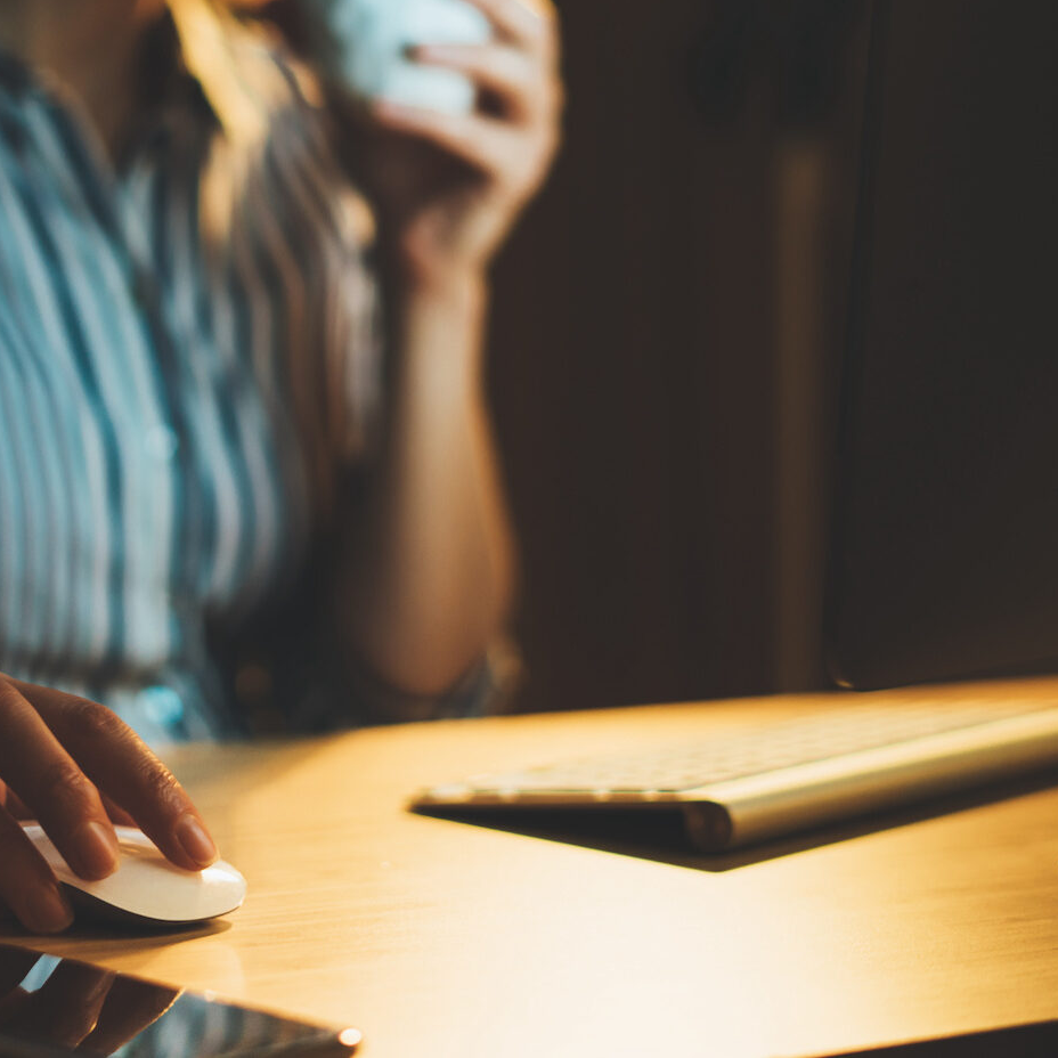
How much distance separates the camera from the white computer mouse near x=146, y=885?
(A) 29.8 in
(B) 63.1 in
A
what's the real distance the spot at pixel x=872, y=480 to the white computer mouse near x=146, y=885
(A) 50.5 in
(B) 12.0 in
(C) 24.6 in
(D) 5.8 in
B
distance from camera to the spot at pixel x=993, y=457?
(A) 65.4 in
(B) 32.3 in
B
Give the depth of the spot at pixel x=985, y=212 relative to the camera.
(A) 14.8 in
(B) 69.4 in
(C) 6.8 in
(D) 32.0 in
D
